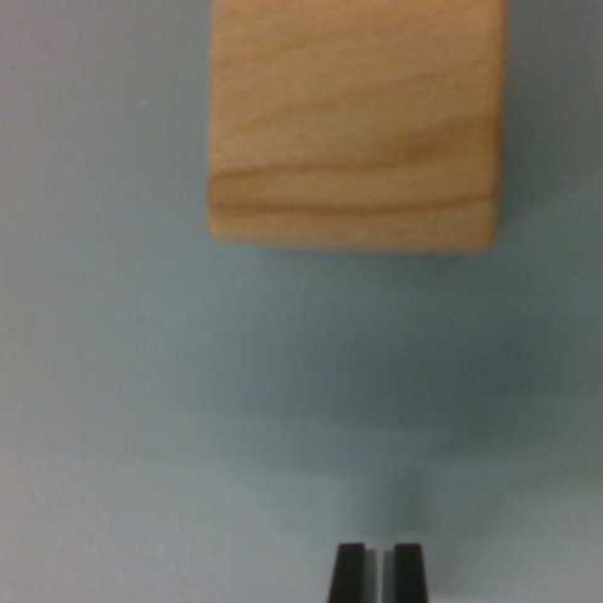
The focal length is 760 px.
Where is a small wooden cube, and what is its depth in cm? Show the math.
Pixel: (356, 109)
Edge pixels: (209, 116), (500, 127)
Apparent size = sqrt((500 - 209)^2 + (127 - 116)^2) = 291 px
Actual size: about 4.3 cm
Depth = focal length * actual size / apparent size = 760 * 4.3 / 291 = 11.2 cm
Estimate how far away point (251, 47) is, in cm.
11.3
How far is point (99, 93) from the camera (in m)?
0.157
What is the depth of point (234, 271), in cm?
15.9
